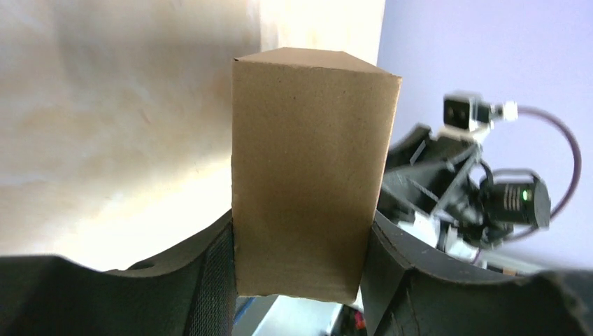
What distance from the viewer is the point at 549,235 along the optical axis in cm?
74.1

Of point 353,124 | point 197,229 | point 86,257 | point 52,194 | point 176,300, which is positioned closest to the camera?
point 176,300

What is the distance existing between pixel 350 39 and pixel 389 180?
0.27 meters

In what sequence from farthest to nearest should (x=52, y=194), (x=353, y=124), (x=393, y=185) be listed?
(x=393, y=185) → (x=52, y=194) → (x=353, y=124)

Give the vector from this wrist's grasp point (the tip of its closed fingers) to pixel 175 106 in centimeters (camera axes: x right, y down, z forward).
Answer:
(-8.0, -5.8, 4.2)

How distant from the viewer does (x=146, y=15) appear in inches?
6.27

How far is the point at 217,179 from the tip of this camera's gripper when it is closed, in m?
0.12

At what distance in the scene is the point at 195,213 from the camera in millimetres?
232

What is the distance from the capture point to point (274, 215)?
10.5 cm

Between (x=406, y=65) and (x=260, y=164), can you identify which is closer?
(x=260, y=164)

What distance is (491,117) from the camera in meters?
0.36

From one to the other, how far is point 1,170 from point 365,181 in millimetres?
142

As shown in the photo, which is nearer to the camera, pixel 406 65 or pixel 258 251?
pixel 258 251

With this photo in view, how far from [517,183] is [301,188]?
1.217 ft

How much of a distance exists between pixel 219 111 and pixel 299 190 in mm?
152

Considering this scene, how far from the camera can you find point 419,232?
1.793 feet

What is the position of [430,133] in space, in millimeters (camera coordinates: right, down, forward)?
(168, -45, 391)

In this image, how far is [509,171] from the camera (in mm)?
688

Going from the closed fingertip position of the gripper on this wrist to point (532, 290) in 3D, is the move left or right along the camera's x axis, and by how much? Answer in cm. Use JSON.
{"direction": "right", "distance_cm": 3.0}

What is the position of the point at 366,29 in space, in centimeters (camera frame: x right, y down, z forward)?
(12.0, -25.4, 55.2)

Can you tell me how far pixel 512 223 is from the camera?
37.1 centimetres

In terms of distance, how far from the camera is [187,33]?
0.613 ft

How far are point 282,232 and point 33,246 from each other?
0.12 m

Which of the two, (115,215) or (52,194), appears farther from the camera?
(115,215)

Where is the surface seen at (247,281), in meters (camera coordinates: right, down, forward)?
(-0.021, 0.044, 0.117)

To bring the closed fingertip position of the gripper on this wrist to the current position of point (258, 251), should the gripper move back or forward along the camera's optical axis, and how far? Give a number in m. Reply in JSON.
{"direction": "back", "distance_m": 0.038}

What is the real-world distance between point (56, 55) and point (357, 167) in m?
0.13
